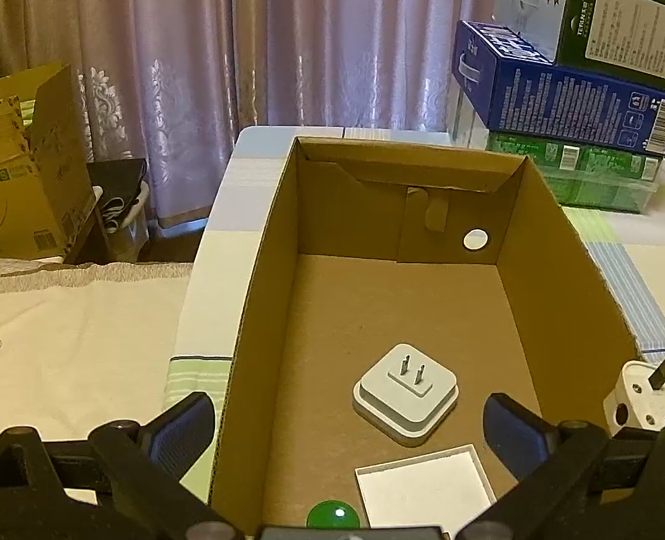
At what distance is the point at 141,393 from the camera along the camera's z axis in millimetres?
663

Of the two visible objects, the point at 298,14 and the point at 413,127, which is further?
the point at 413,127

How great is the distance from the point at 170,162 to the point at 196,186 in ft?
0.447

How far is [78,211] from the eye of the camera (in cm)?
106.9

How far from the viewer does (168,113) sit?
151.7 cm

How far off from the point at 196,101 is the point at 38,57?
624mm

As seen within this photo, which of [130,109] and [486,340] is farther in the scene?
[130,109]

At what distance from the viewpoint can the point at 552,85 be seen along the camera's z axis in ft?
1.551

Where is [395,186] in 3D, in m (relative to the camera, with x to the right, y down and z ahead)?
(0.056, -0.076, 0.422)

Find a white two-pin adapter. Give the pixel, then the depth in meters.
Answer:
[405, 402], 0.316 meters

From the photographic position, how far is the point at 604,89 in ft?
1.531

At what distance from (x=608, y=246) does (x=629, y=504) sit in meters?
0.550

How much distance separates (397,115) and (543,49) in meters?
1.082

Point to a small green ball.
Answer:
(333, 514)

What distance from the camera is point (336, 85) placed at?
4.955ft

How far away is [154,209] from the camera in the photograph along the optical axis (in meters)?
1.719

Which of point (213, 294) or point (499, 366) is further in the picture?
point (213, 294)

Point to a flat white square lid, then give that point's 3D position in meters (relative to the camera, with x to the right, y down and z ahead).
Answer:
[424, 485], at (0.061, 0.145, 0.293)

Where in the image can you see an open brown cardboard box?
(260, 288)

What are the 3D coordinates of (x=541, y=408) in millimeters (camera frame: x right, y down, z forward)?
(165, 109, 338)

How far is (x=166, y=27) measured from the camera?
1.322m
